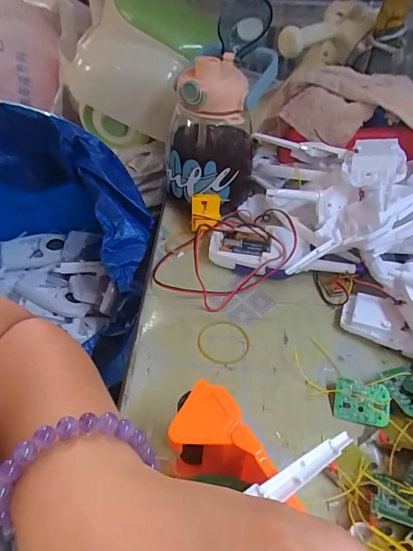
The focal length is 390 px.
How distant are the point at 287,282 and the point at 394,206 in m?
0.131

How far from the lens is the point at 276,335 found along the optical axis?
379 mm

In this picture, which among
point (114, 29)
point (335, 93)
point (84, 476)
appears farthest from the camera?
point (114, 29)

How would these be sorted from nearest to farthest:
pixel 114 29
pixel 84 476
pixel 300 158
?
1. pixel 84 476
2. pixel 300 158
3. pixel 114 29

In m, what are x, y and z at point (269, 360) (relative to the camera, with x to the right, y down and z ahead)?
(0.057, 0.077, 0.358)

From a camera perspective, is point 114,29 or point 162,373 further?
point 114,29

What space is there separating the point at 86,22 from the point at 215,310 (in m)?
1.226

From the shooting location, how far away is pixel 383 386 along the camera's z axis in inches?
12.81

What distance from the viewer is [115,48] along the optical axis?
0.656 metres

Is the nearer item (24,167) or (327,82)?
(327,82)

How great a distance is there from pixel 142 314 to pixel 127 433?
224 mm

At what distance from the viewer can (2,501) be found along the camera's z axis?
5.86 inches

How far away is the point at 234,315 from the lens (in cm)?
39.6

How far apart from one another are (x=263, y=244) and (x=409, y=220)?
5.71 inches

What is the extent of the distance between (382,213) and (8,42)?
1550 millimetres

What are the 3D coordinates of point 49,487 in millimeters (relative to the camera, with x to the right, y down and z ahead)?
(-55, 74, 138)

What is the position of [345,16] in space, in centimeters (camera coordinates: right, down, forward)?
(19.6, -36.5, 55.6)

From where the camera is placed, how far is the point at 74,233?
2.007 ft

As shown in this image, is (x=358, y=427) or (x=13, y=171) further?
(x=13, y=171)

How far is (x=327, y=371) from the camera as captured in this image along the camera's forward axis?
13.89 inches

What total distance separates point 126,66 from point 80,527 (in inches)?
26.32

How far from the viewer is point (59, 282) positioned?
1.961 ft

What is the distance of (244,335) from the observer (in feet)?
1.237
